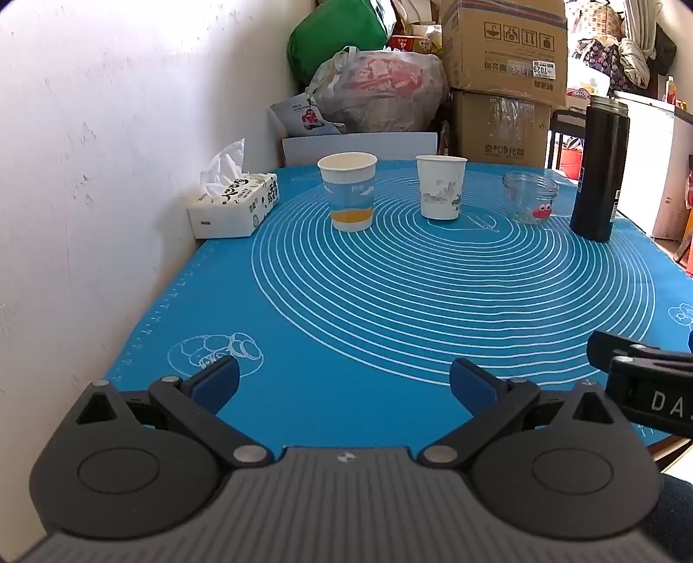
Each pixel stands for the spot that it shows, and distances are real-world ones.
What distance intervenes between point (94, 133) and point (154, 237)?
5.62 inches

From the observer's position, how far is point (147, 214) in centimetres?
30.5

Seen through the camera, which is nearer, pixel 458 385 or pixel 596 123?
pixel 458 385

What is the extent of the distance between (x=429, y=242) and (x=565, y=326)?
181mm

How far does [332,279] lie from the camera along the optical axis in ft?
1.014

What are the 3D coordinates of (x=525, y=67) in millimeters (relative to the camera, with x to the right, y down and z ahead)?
(378, -460, 497)

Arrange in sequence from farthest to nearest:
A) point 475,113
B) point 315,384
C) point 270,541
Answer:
point 475,113, point 315,384, point 270,541

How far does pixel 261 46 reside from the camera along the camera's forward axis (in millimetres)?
563

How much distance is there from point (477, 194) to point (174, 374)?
1.617ft

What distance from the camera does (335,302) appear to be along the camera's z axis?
0.913 feet

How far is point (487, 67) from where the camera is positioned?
1.709 ft

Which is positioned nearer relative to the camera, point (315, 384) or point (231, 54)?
point (315, 384)

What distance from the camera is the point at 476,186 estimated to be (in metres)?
0.528

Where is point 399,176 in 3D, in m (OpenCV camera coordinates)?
(0.097, -0.201, 0.576)

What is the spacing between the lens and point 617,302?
0.791 ft

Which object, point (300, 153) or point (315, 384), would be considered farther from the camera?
point (300, 153)

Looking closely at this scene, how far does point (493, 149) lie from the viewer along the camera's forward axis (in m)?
0.694

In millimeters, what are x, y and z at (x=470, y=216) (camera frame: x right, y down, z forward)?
(167, -92, 414)

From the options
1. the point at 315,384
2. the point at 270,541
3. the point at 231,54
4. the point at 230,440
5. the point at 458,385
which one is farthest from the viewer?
the point at 231,54

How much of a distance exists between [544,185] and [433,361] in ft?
1.097

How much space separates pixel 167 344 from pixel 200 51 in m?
0.415

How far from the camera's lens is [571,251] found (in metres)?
0.328

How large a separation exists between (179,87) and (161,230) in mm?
196
